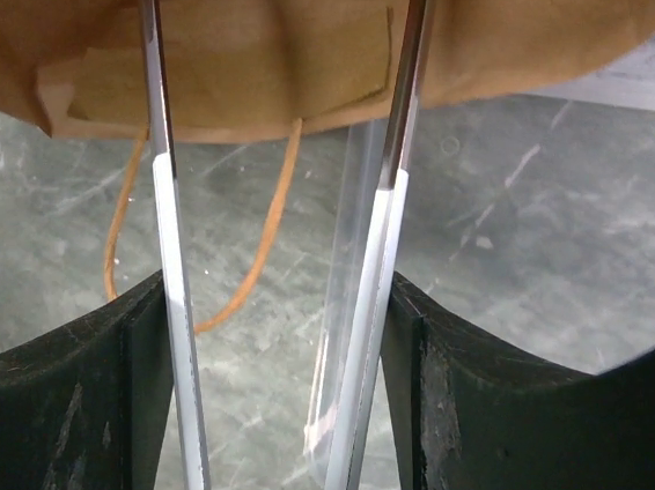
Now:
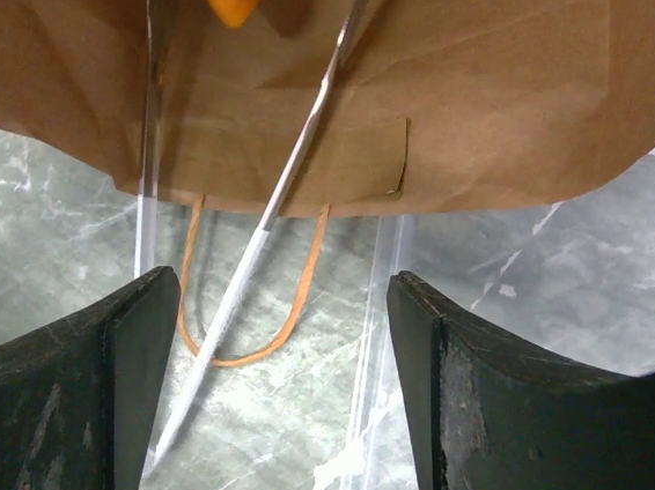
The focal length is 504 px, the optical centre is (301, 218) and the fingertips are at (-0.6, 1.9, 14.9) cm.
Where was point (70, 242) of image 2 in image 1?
[47, 217]
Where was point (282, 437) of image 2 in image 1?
[271, 399]
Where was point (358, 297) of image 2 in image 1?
[340, 256]
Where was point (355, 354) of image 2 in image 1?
[338, 313]
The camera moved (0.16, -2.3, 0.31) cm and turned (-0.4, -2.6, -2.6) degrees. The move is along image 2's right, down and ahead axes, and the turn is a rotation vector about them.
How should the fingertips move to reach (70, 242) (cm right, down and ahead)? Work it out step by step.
In image 1: (47, 217)
Lens distortion: small
Without the rotation = (47, 217) rotated by (0.4, 2.6, 2.6) degrees = (75, 203)
Disparity in y = 203 − 242 = -39 px
Pixels from centre = 203 − 218 = -15 px
Depth = (focal length × move down − pixels from centre × move ahead) / disparity = (504 × (-2.3) − (-15) × 0.31) / (-39) = (-1159.2 − (-4.65)) / (-39) = -1154.55 / (-39) = 29.6 cm
Right of the camera ≈ -13.8 cm
Down from the camera ≈ 1.4 cm
From the fingertips = (right, down, depth) − fingertips = (-13.8, 1.4, 29.6) − (-0.6, 1.9, 14.9) = (-13.2, -0.5, 14.7) cm
Between the fingers? no
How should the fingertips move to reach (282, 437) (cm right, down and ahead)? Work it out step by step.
In image 1: (271, 399)
Lens distortion: small
Without the rotation = (271, 399) rotated by (0.4, 2.6, 2.6) degrees = (286, 394)
Disparity in y = 394 − 437 = -43 px
Pixels from centre = 394 − 218 = 176 px
Depth = (focal length × move down − pixels from centre × move ahead) / disparity = (504 × (-2.3) − 176 × 0.31) / (-43) = (-1159.2 − 54.56) / (-43) = -1213.76 / (-43) = 28.2 cm
Right of the camera = (x − centre x) × depth / focal length = (282 − 301) × 28.2 / 504 = -1.1 cm
Down from the camera = (y − centre y) × depth / focal length = (437 − 218) × 28.2 / 504 = 12.3 cm
From the fingertips = (right, down, depth) − fingertips = (-1.1, 12.3, 28.2) − (-0.6, 1.9, 14.9) = (-0.5, 10.4, 13.3) cm
Between the fingers? no
